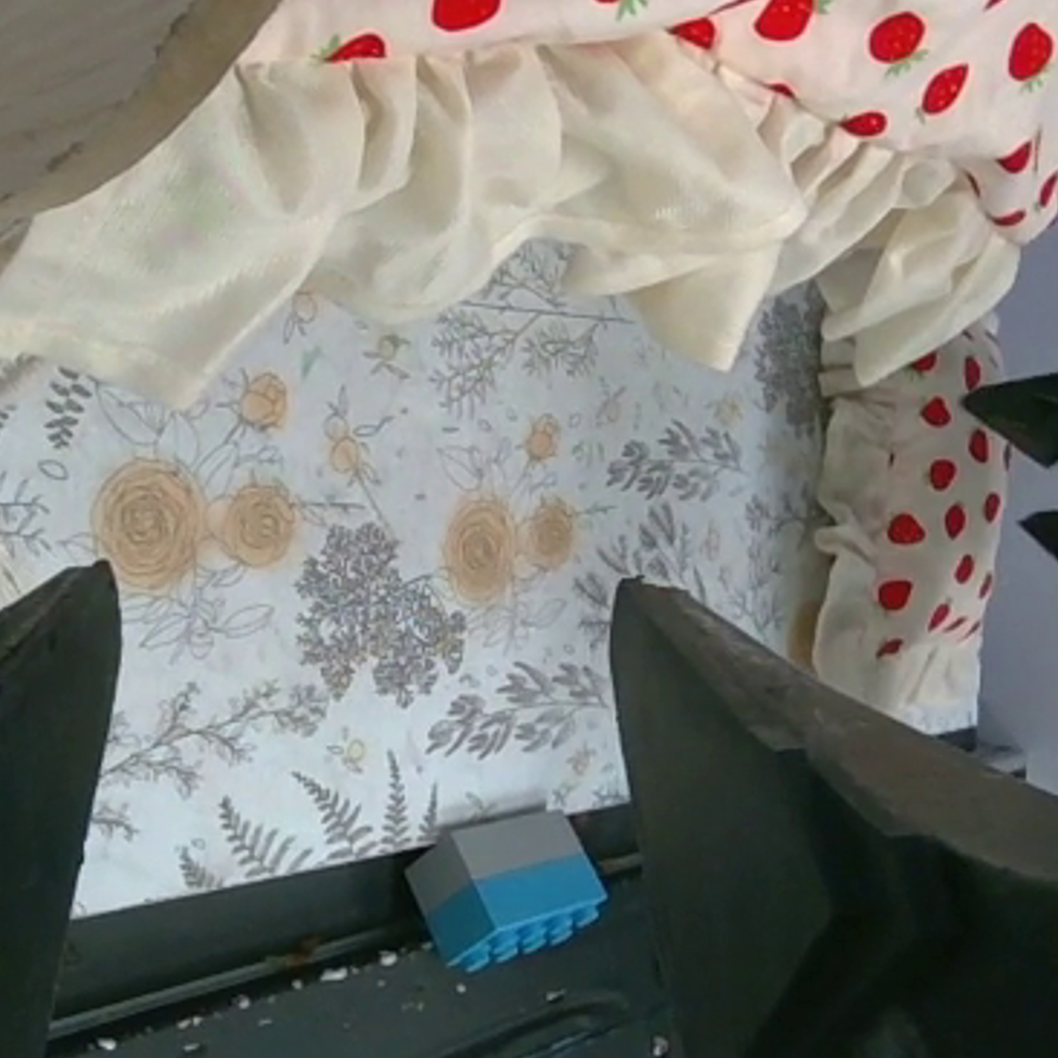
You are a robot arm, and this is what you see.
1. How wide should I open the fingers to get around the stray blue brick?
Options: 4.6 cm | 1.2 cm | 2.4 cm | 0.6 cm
4.6 cm
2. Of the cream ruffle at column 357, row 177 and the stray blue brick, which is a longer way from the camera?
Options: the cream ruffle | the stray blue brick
the stray blue brick
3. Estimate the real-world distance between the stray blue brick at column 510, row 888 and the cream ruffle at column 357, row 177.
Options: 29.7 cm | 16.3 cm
29.7 cm
